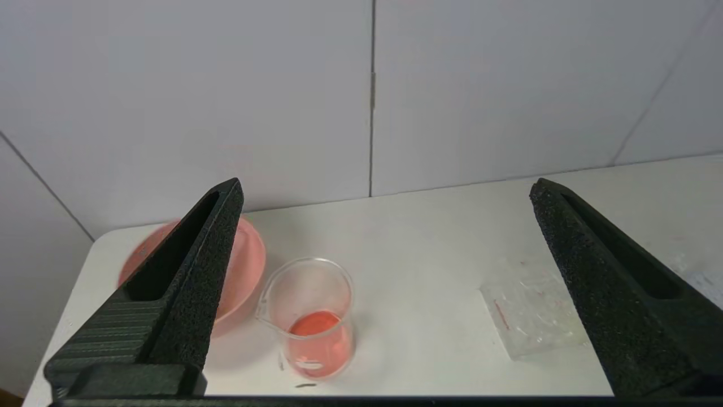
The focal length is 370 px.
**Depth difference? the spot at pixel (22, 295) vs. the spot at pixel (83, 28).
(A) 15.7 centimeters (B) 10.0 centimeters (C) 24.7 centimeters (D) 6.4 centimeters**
(C) 24.7 centimeters

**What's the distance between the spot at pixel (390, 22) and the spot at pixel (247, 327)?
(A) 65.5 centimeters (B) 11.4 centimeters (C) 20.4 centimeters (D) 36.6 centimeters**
(D) 36.6 centimeters

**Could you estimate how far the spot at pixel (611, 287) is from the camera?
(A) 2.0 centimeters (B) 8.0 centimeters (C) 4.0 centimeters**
(B) 8.0 centimeters

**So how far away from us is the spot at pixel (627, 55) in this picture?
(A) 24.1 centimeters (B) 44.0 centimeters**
(B) 44.0 centimeters

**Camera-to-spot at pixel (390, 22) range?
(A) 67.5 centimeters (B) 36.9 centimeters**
(B) 36.9 centimeters

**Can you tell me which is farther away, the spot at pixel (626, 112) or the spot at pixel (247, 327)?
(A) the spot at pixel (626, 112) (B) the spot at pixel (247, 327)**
(A) the spot at pixel (626, 112)

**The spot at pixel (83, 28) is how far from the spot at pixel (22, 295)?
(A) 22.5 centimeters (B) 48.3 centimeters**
(B) 48.3 centimeters

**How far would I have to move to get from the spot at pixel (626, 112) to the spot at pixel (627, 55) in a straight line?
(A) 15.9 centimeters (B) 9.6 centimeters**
(B) 9.6 centimeters

